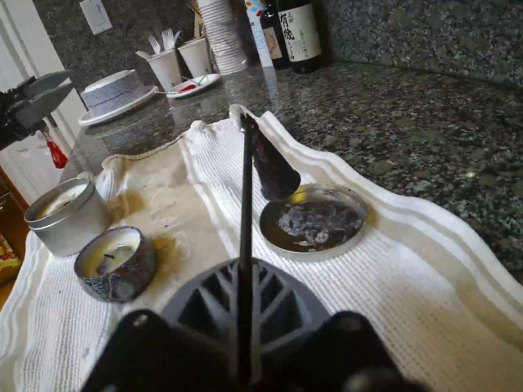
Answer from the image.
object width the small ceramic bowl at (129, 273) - 5.8 cm
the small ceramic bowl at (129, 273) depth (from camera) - 20.9 cm
